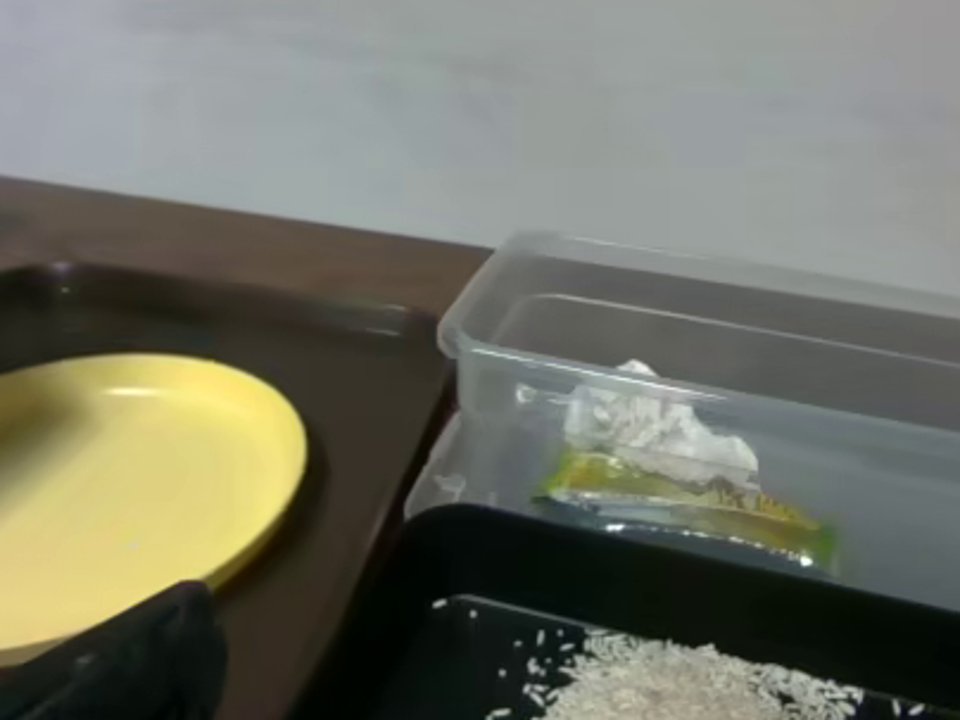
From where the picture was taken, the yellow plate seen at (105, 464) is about three hundred forty-eight millimetres away.
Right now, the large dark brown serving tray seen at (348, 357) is three hundred ninety-two millimetres from the gripper tips.
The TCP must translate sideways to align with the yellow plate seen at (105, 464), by two hundred twenty millimetres to the left.
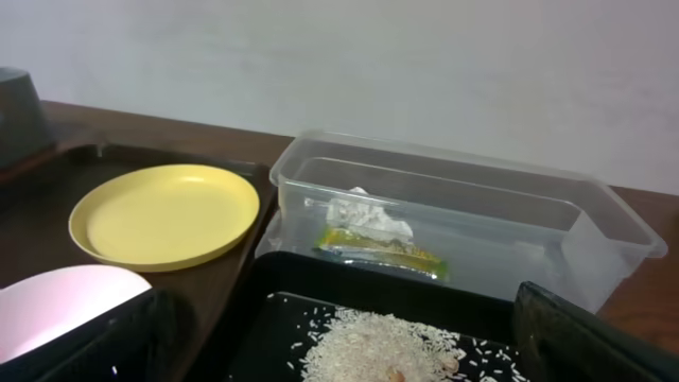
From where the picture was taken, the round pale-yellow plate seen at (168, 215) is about three hundred eighty-one millimetres away.
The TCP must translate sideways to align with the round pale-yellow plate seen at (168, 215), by one hundred eighty-nine millimetres to the left.
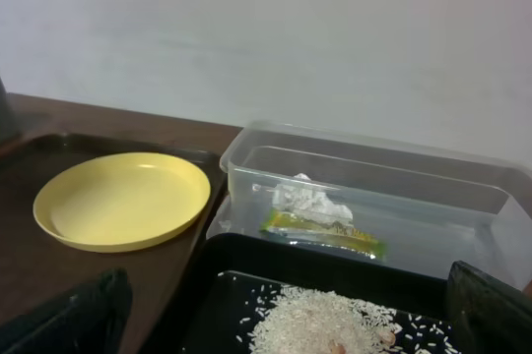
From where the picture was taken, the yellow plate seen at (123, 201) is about three hundred seventy-seven millimetres away.
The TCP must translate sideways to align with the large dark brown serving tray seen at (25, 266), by two hundred thirty-seven millimetres to the left.
